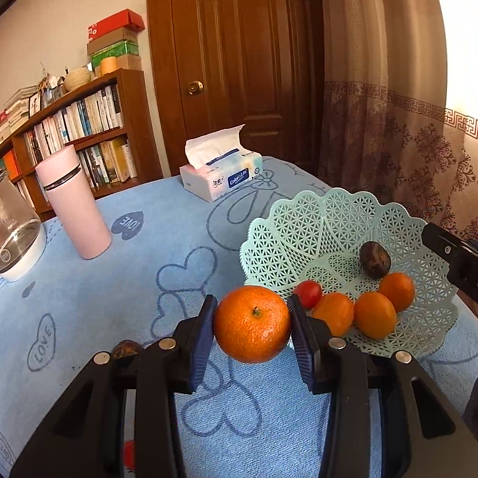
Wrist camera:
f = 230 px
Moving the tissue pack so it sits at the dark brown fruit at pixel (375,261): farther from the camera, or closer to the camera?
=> closer
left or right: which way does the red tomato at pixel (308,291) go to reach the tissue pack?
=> left
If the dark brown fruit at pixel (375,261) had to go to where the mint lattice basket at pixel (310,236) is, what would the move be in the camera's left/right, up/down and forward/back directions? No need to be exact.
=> left by 2 inches / up by 1 inch / forward by 2 inches
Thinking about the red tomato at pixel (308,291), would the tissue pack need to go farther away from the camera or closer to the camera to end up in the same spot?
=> closer
